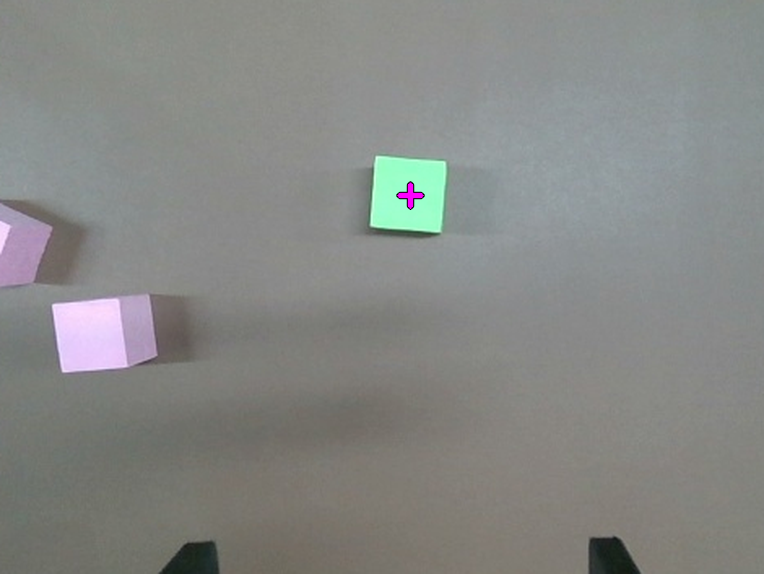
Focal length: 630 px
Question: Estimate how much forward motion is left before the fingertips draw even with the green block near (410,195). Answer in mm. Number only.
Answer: 390

